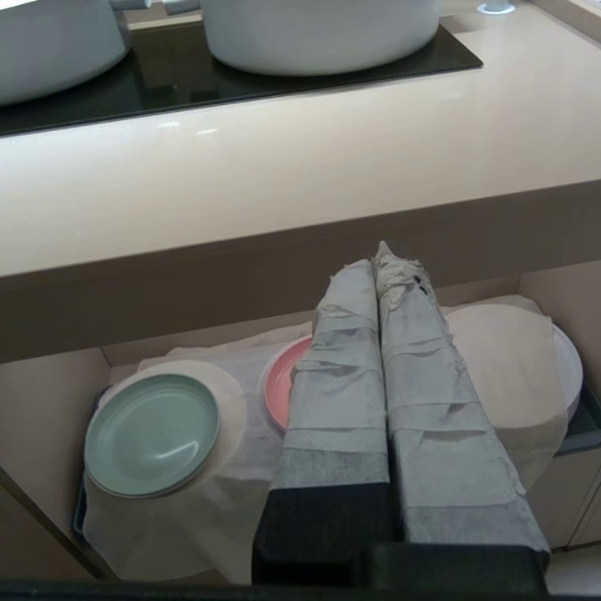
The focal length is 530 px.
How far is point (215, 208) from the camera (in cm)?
44.9
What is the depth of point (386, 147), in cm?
50.1
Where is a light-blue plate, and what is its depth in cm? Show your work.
Pixel: (152, 431)
Edges: (84, 453), (219, 419)
Size in the image = sqrt((219 - 84)^2 + (453 - 419)^2) = 139 px
Real size ≈ 19.2 cm
Distance from the camera = focal length * real size / size in the image = 530 * 19.2 / 139 = 73.2 cm
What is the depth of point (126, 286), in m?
0.427
